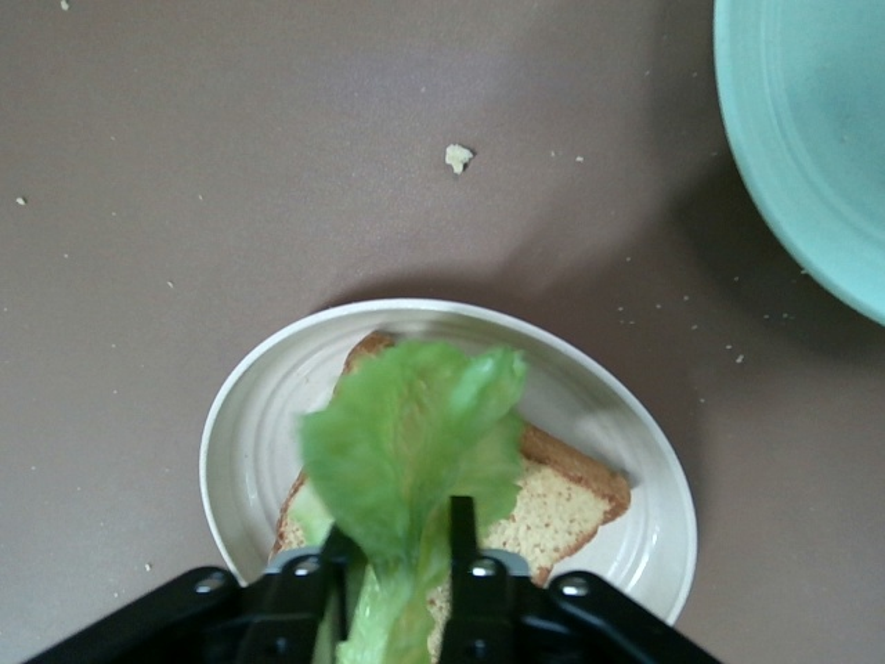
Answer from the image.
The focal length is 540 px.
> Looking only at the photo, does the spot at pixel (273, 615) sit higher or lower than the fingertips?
lower
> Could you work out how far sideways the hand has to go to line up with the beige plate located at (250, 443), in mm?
left by 73 millimeters
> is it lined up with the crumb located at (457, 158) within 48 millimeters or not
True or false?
false
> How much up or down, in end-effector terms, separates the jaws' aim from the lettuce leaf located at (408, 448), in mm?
up by 32 millimeters
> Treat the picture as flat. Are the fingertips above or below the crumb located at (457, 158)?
below
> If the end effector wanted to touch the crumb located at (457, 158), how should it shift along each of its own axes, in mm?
right by 15 millimeters, up by 117 millimeters, forward by 31 millimeters
